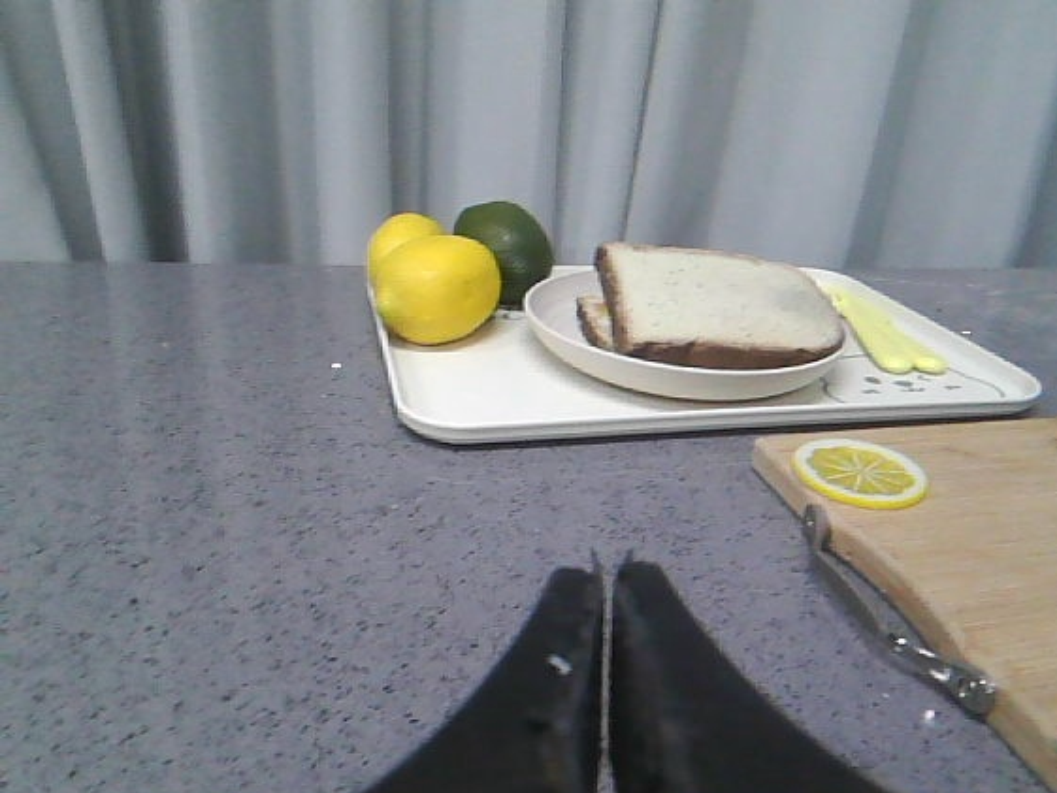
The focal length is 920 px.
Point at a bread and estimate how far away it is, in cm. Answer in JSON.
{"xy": [684, 306], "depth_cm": 51.9}
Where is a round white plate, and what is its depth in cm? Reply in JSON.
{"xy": [551, 302], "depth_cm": 58.9}
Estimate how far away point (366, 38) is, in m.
0.653
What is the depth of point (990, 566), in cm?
35.3
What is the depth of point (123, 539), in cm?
35.4
